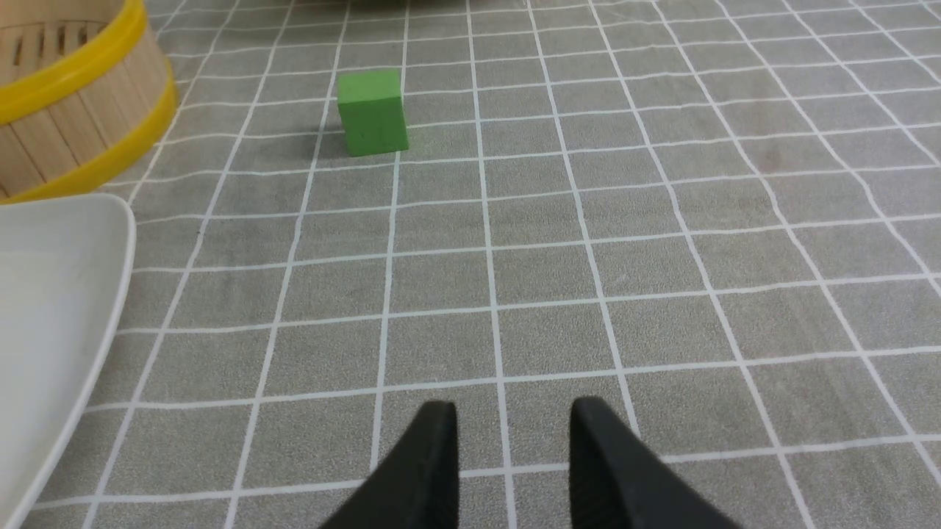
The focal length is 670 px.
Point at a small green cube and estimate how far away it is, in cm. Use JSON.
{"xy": [373, 112], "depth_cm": 35.3}
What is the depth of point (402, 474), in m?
0.088
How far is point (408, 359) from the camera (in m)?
0.270
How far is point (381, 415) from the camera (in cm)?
25.2
